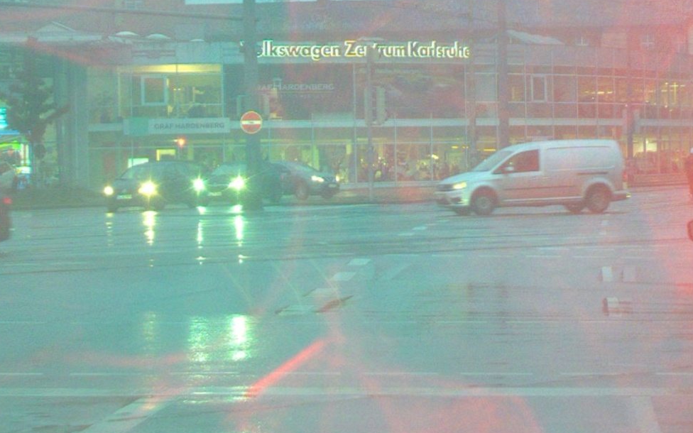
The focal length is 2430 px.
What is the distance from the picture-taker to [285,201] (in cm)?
6768

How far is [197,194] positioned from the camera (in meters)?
67.6

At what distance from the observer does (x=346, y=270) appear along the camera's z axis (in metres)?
67.7

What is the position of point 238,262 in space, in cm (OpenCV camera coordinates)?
(-301, 127, 6783)

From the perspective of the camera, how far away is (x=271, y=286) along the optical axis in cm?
6771

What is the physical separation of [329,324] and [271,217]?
132 inches

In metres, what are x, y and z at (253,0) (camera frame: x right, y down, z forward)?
(-2.59, -5.94, 67.36)

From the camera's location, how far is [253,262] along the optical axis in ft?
222

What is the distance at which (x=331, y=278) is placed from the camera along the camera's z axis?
67.7 metres

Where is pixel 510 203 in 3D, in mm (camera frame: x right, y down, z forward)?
(4038, -328, 59606)

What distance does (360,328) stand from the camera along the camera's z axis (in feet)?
222

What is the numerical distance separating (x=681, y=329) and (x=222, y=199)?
55.9 meters

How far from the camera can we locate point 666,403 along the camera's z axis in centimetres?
1183

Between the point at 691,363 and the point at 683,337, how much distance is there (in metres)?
0.18

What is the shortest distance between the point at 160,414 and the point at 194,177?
174 feet

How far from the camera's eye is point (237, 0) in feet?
221
